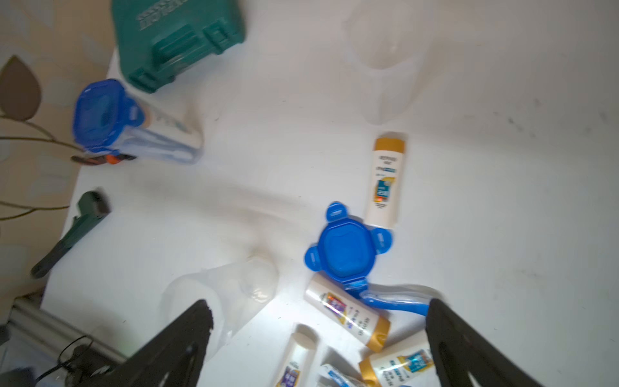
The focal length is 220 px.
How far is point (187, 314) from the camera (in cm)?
8.3
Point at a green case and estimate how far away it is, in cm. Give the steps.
Location: (168, 33)
Edge pixels: (117, 46), (230, 46)
Size in pixels = 230 - 117 = 113 px
True size ≈ 21.8 cm
Depth = focal length × true size / size in pixels = 220 × 21.8 / 113 = 42.4 cm
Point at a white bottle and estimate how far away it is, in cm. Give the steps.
Location: (381, 211)
Edge pixels: (371, 181), (400, 185)
Size in pixels = √((400 - 371)² + (185 - 181)²) = 29 px
True size ≈ 4.1 cm
Depth = focal length × true size / size in pixels = 220 × 4.1 / 29 = 31.1 cm
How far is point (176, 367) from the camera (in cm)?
7.9
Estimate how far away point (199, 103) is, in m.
0.42
